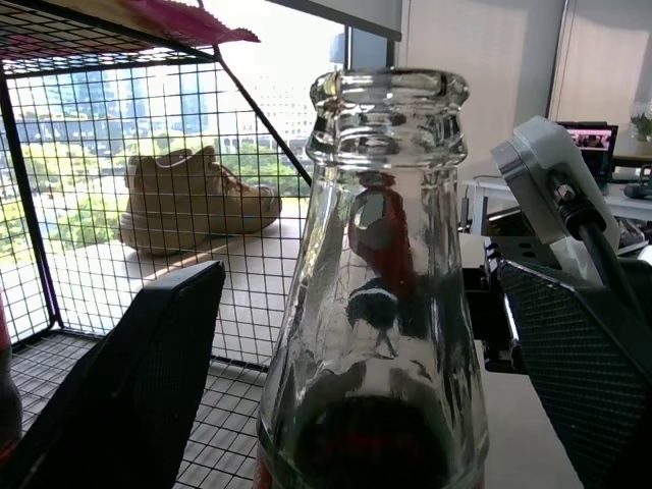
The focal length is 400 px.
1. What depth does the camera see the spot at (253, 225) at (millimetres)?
598 millimeters
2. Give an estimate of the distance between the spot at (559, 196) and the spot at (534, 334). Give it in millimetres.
75 millimeters
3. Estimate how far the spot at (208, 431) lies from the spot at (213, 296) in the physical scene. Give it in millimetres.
167 millimeters
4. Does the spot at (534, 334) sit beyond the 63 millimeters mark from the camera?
yep
